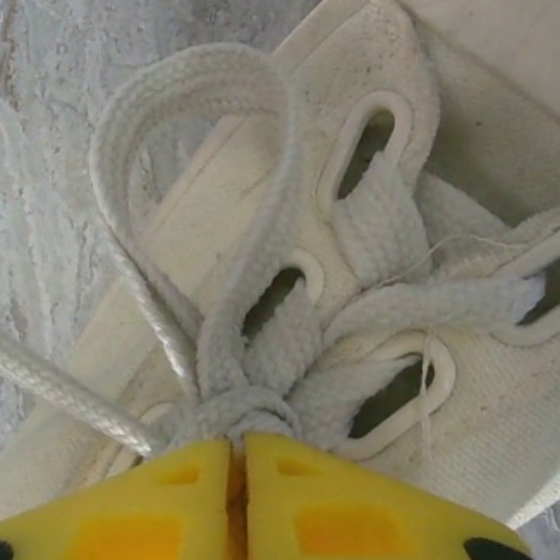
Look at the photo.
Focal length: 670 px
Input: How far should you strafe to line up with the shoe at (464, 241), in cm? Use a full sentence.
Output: Lining my fingers up with the shoe at (464, 241) takes a sideways move of 3.5 centimetres to the right.
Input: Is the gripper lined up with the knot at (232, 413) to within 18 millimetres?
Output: yep
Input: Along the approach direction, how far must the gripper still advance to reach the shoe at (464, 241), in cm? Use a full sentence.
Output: The forward distance from the fingertips along the tool axis to the shoe at (464, 241) is 2.3 centimetres.
